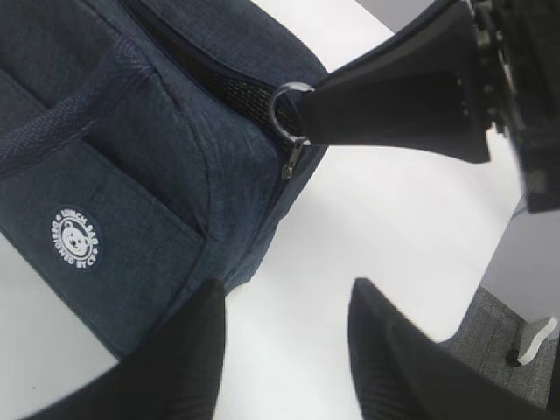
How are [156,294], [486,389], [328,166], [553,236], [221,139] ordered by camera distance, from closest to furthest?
[486,389], [221,139], [156,294], [328,166], [553,236]

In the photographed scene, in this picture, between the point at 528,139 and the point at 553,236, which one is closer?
the point at 528,139

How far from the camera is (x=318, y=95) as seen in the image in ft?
0.602

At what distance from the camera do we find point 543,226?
1.237 m

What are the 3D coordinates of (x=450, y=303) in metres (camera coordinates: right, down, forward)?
(0.165, 0.104, 0.420)

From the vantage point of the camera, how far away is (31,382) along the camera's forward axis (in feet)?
0.839

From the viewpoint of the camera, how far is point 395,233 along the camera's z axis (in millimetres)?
445

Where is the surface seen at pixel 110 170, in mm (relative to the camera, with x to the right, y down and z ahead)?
(-78, -12, 199)

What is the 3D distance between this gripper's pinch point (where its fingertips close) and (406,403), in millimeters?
50

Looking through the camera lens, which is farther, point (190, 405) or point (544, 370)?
point (544, 370)

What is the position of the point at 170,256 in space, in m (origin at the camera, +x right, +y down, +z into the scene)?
(-0.053, 0.030, 0.209)

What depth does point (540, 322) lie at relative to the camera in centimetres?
152.9

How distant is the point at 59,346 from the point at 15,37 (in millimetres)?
183

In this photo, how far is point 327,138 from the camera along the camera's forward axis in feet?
0.629

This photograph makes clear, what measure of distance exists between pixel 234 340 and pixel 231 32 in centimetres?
21.1

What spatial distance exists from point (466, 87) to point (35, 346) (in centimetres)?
27.7

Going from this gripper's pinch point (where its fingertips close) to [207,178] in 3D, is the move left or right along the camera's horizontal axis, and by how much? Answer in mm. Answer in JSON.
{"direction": "left", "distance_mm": 32}

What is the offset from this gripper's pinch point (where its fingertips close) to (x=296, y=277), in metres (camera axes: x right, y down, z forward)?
(0.011, 0.035, 0.247)

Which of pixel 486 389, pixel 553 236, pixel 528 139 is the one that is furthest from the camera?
pixel 553 236

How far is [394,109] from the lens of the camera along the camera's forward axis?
0.170 metres

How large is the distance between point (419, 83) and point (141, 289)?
6.89 inches

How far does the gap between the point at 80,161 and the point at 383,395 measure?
0.573 feet

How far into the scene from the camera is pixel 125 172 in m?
0.195

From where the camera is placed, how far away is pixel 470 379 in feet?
0.242

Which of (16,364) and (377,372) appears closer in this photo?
(377,372)

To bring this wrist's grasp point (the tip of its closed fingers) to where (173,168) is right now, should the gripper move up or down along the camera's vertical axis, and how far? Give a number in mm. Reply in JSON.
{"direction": "up", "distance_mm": 46}

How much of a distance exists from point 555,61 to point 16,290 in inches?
12.23
